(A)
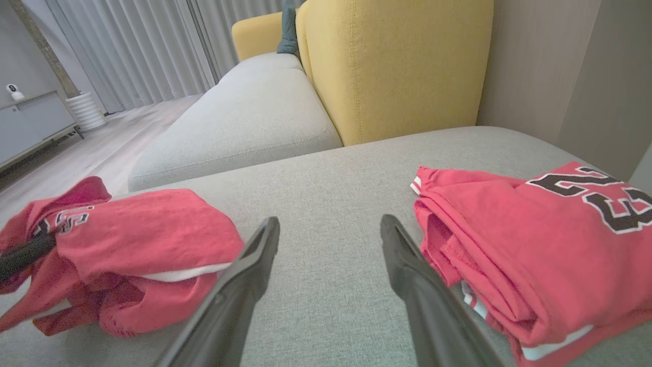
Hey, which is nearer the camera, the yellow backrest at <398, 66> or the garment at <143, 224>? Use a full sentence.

Of the garment at <143, 224> and the yellow backrest at <398, 66>, the one nearer the lens is the garment.

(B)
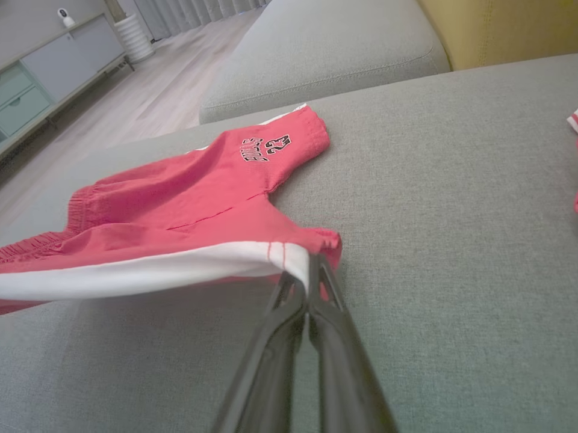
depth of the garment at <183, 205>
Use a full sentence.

Looking through the camera, the garment at <183, 205> is about 32.8 centimetres away.

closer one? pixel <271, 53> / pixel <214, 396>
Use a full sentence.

Measured from the camera, the closer of pixel <271, 53> and pixel <214, 396> is pixel <214, 396>.

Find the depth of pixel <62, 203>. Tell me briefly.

The depth of pixel <62, 203> is 48.1 centimetres.

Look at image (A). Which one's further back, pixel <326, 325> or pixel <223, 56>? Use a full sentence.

Depth comparison of pixel <326, 325> and pixel <223, 56>: the farther is pixel <223, 56>.

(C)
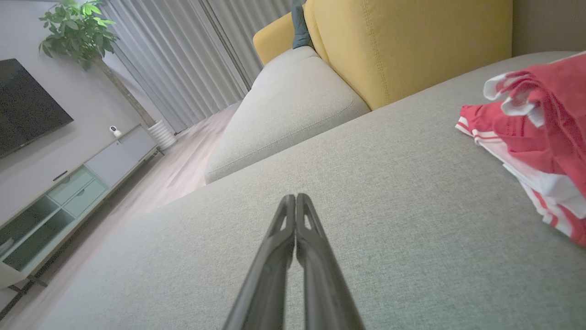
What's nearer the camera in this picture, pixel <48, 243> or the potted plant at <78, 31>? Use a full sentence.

The nearer to the camera, of pixel <48, 243> and the potted plant at <78, 31>, is pixel <48, 243>.

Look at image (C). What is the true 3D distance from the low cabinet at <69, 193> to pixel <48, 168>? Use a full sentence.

A string stretched from the low cabinet at <69, 193> to pixel <48, 168> would measure 50.5 centimetres.

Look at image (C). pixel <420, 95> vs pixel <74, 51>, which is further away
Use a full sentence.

Seen from the camera, of pixel <420, 95> and pixel <74, 51> the further one is pixel <74, 51>.

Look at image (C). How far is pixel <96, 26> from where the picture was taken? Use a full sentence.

Seen from the camera, pixel <96, 26> lies at a depth of 257.0 centimetres.

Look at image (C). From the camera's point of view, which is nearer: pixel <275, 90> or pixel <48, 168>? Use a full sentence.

Measured from the camera, the closer of pixel <275, 90> and pixel <48, 168> is pixel <275, 90>.

